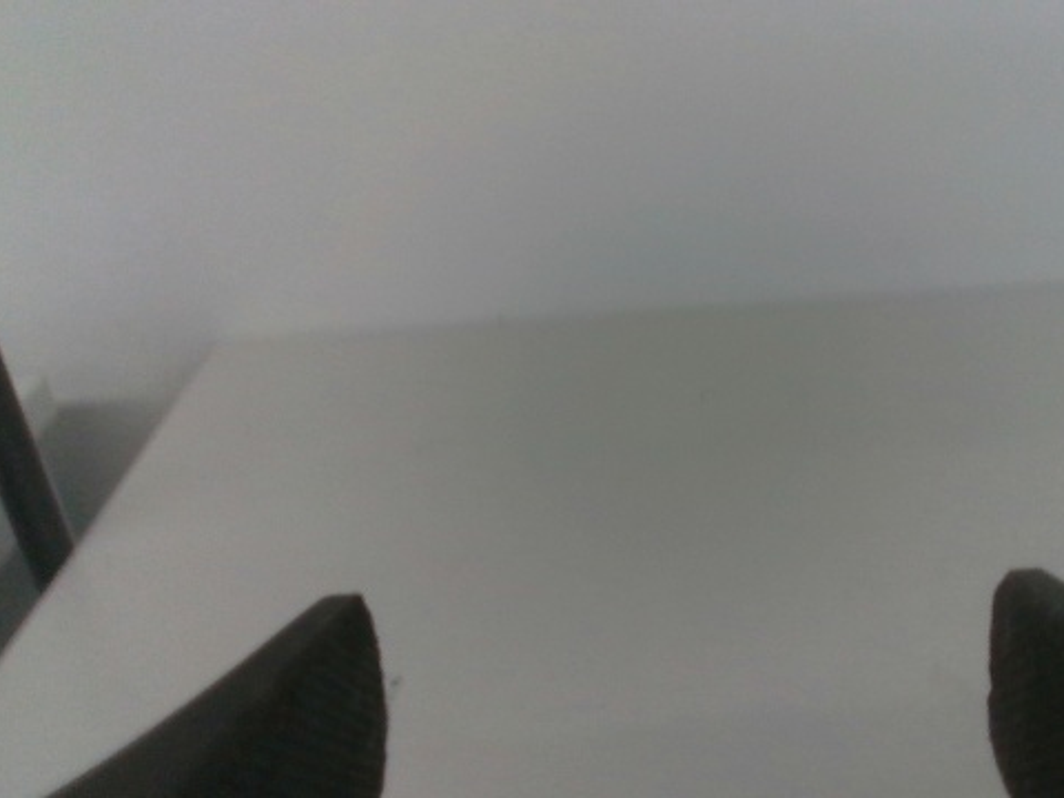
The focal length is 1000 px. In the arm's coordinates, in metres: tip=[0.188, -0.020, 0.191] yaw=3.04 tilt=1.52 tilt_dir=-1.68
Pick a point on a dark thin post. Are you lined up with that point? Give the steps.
Dark thin post: at (3, 400)
Spot straight below the gripper: below the picture
Gap right in the picture: about -0.269 m
Gap up in the picture: about 0.279 m
Picture right, in the arm's axes = (cos(yaw), sin(yaw)) = (cos(3.04), sin(3.04)) = (-0.995, 0.101)
Picture up, in the arm's axes = (-sin(yaw), cos(yaw)) = (-0.101, -0.995)
Move = gap right * picture right + gap up * picture up = -0.269 * (-0.995, 0.101) + 0.279 * (-0.101, -0.995) = (0.239, -0.305) m
New position = tip + move = (0.188, -0.020) + (0.239, -0.305) = (0.427, -0.325) m
Length of the move = sqrt(0.239^2 + (-0.305)^2) = 0.387 m
Lined up (within 0.02 m)? 0.387 >= 0.02, so no
